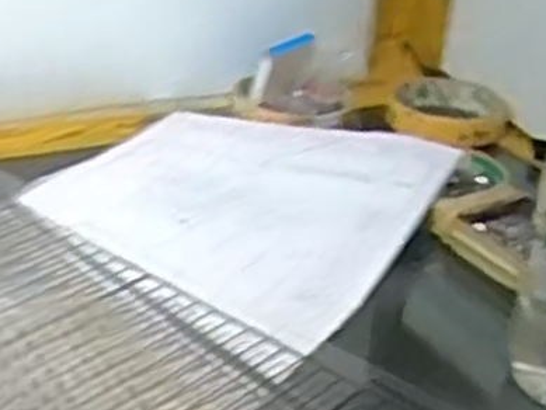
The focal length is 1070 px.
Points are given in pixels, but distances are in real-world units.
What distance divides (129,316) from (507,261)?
0.21 meters

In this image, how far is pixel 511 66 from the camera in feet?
2.54

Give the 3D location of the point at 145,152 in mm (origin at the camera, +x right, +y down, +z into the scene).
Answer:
(-81, -33, 695)

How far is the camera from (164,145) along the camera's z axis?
70.5 cm

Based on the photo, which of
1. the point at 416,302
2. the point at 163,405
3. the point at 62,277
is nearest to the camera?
the point at 163,405

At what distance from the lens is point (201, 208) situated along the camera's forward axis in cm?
64.1

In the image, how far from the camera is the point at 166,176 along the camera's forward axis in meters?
0.67

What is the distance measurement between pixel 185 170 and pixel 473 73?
10.73 inches

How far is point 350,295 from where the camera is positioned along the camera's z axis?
0.55m

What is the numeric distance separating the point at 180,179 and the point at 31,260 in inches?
5.19

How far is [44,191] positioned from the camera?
637 millimetres

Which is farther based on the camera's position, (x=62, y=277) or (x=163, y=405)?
(x=62, y=277)

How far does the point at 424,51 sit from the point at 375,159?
24.3cm

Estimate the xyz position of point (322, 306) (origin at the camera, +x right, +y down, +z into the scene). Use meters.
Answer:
(0.025, 0.052, 0.543)

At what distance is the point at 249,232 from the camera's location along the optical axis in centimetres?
61.8

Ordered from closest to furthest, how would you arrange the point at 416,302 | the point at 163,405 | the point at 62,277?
the point at 163,405, the point at 62,277, the point at 416,302

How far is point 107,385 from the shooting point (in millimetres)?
473

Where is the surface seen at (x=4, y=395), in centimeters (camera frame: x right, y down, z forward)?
(-11.3, 8.0, 46.2)

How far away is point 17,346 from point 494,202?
28.6cm

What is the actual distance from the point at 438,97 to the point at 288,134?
0.17 metres

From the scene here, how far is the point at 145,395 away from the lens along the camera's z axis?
46.9cm

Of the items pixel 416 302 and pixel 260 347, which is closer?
pixel 260 347
